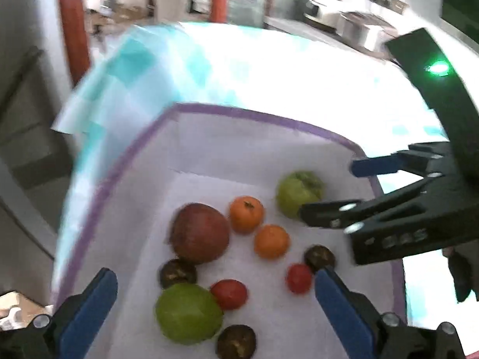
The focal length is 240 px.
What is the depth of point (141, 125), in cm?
28.2
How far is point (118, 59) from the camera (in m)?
0.24
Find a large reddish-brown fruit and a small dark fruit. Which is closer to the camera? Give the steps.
Large reddish-brown fruit: at (199, 232), depth ≈ 23.6 cm
Small dark fruit: at (236, 346), depth ≈ 20.4 cm
Comparison: 20.4 < 23.6
Closer to the camera: small dark fruit
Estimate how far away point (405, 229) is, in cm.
8.9
